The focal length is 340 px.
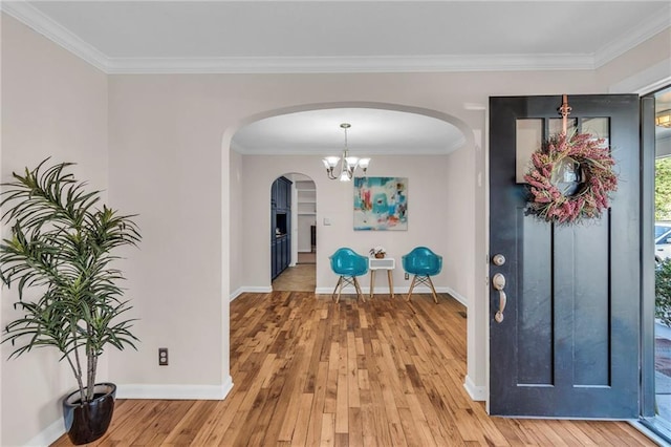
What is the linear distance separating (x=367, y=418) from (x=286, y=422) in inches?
20.5

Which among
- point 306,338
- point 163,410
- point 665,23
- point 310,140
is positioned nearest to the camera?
point 665,23

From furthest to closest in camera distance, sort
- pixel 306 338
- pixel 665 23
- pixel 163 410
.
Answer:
pixel 306 338 → pixel 163 410 → pixel 665 23

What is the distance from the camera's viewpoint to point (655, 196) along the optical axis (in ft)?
7.27

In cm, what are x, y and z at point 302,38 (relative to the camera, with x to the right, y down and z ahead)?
(-21, -116, 213)

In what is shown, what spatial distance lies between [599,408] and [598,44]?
2331mm

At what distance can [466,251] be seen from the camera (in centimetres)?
488

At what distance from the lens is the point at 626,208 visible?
2.13 meters

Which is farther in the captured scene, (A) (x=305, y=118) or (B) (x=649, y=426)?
(A) (x=305, y=118)

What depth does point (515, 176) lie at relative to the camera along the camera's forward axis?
218 cm

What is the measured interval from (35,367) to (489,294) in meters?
2.73

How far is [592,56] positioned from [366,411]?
2.85 metres

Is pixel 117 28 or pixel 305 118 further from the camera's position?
pixel 305 118

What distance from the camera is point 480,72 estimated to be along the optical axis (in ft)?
7.88

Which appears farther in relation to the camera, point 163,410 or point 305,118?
point 305,118

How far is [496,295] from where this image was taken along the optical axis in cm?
218

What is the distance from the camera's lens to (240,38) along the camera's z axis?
214 centimetres

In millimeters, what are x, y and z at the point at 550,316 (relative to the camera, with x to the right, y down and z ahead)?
(1386, 597, 2184)

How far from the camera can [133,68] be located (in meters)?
2.44

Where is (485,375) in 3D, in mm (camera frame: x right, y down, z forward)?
(1079, 1087, 2434)

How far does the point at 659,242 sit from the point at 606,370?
921mm

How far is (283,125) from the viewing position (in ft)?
13.5

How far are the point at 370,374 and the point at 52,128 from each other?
2780 millimetres
